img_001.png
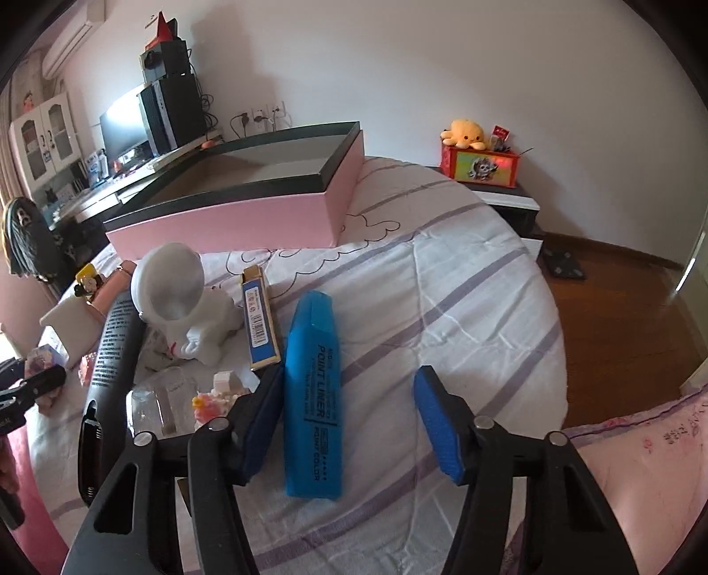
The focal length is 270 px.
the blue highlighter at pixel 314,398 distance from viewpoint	10 centimeters
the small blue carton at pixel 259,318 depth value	14 centimeters
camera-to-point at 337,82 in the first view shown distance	93 centimeters
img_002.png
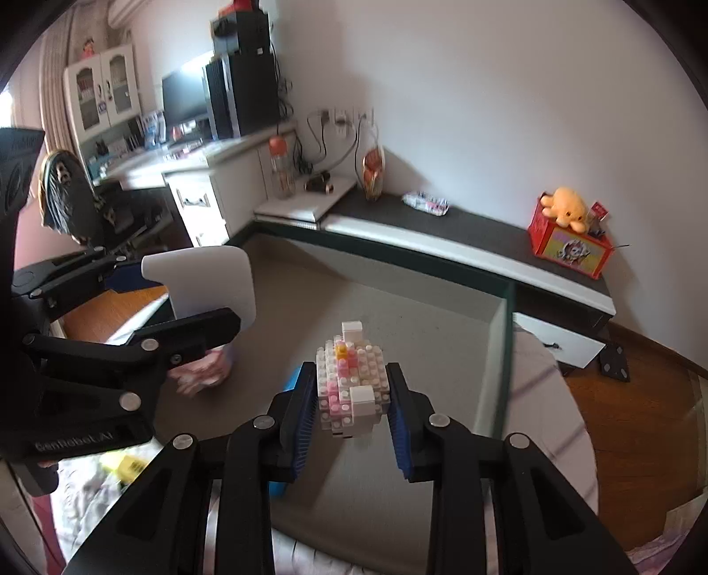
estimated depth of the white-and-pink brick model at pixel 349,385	10 centimeters
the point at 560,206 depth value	69 centimeters
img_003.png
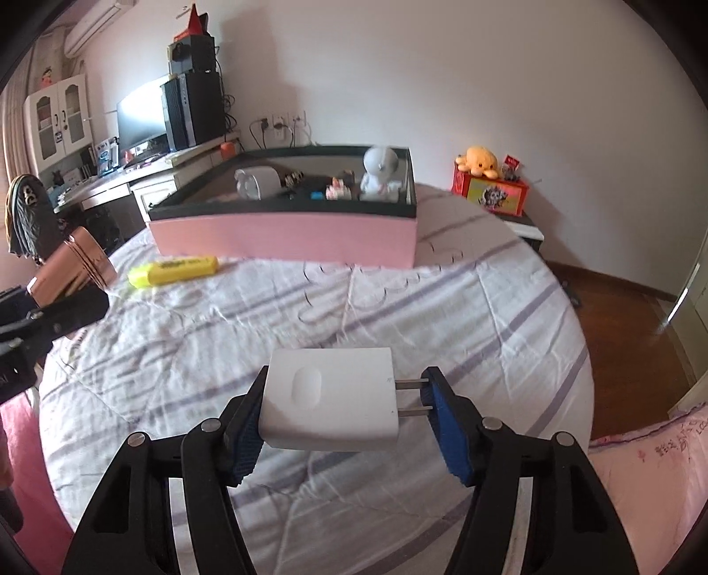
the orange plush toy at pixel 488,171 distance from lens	95 centimeters
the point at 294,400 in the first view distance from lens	10 centimeters
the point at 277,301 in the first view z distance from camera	17 centimeters
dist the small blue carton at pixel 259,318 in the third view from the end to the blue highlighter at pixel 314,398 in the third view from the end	6 centimeters
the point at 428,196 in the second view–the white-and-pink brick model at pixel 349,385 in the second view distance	117 centimeters
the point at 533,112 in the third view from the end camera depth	84 centimeters
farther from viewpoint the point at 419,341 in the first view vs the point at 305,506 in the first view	the point at 419,341 in the first view
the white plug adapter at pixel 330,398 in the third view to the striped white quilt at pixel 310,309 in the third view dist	11 centimeters
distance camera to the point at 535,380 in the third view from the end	11 centimeters
